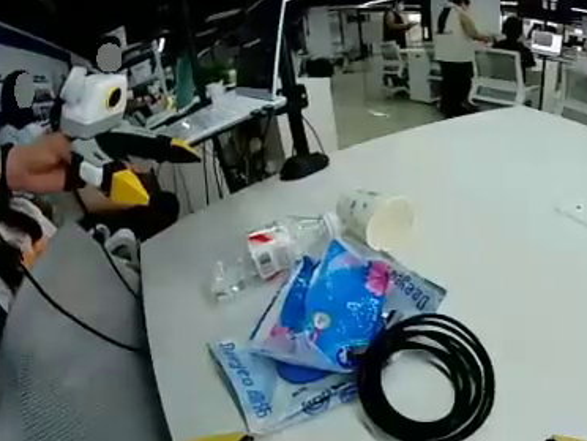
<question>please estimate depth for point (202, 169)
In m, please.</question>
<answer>1.768 meters</answer>
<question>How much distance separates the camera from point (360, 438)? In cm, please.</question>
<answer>20.9 centimeters</answer>
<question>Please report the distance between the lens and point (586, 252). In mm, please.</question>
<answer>297 millimeters</answer>
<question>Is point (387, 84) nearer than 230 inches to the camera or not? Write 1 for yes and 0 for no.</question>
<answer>1</answer>
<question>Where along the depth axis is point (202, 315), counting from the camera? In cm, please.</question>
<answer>38.2 centimeters</answer>
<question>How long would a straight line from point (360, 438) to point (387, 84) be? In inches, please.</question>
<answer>188.5 inches</answer>
